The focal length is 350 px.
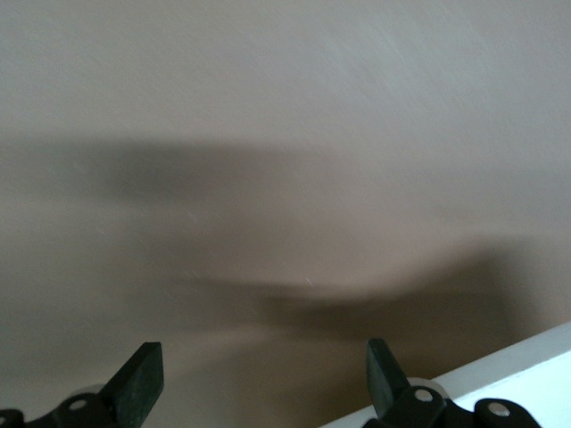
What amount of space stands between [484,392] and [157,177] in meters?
0.18

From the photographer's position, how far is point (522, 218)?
202mm

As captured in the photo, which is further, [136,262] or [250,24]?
[136,262]

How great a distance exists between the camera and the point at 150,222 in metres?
0.20

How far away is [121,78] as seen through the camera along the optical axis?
17.2 centimetres

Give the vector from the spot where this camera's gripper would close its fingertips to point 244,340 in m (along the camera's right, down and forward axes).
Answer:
(-0.017, 0.016, 0.057)

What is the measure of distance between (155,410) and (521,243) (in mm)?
261

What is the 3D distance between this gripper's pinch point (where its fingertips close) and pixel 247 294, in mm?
51

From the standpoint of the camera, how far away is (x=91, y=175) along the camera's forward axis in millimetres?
186

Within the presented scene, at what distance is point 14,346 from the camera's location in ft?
0.71

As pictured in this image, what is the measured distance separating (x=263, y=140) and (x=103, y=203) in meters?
0.10

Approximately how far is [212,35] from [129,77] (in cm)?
4.7

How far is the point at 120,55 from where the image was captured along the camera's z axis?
0.555ft

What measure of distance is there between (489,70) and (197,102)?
15.1 centimetres

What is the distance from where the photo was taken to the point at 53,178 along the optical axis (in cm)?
18.6

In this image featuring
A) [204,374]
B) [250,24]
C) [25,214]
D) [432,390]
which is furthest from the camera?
[204,374]

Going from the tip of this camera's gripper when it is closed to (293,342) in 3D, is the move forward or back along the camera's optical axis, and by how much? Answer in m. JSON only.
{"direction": "forward", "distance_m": 0.058}

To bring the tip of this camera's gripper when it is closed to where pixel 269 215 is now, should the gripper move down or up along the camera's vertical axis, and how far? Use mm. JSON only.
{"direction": "up", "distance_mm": 64}

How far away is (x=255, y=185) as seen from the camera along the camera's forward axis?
0.627 feet

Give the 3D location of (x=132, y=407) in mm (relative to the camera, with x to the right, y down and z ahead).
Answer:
(-55, 67, 122)

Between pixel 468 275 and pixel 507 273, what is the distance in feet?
0.08

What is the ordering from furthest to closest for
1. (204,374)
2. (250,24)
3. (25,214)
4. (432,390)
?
(204,374) > (25,214) > (250,24) > (432,390)

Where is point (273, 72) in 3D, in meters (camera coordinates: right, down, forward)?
(-0.007, -0.073, 0.174)

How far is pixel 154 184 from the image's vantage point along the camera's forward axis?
18.9cm

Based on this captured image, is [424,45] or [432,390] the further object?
[424,45]

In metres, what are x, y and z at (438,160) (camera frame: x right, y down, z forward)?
(0.083, -0.032, 0.190)
